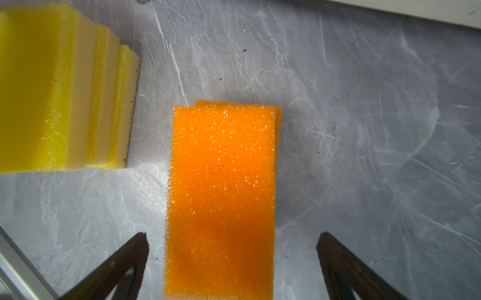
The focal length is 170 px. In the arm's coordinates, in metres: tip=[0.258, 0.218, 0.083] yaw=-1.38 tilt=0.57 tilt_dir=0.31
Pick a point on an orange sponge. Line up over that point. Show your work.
Orange sponge: pixel (221, 215)
Where the gripper would land: (237, 237)
Offset right in the image ≈ -0.010 m
Offset up in the image ≈ 0.012 m
Image right, in the arm's axes = (cos(yaw), sin(yaw)) = (cos(-1.38), sin(-1.38)) = (0.190, -0.982)
Image up, in the arm's axes = (-sin(yaw), cos(yaw)) = (0.982, 0.190)
Move = offset right × image right + offset up × image up = -0.010 × (0.190, -0.982) + 0.012 × (0.982, 0.190) = (0.010, 0.012) m
Target = tip + move = (0.258, 0.218) + (0.010, 0.012) = (0.268, 0.230) m
Distance to move = √(0.010² + 0.012²) = 0.016 m
Already lined up (within 0.02 m)? 0.016 < 0.02, so yes
